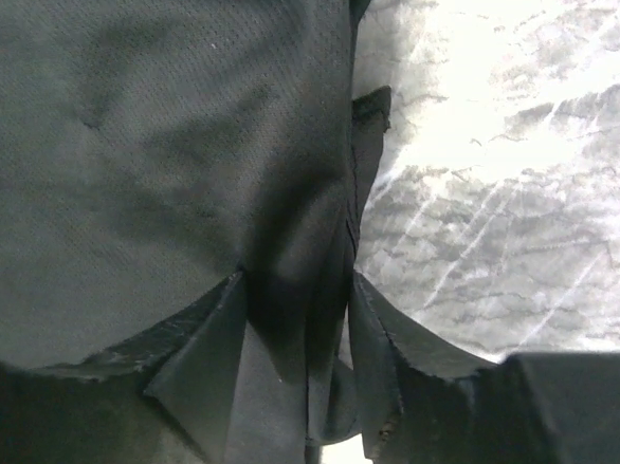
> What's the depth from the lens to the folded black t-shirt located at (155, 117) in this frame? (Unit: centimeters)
I'd say 13.5 cm.
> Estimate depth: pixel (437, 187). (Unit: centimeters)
About 12.9 cm.
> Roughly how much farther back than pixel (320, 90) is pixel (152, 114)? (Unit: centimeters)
Depth difference is 2.1 cm.
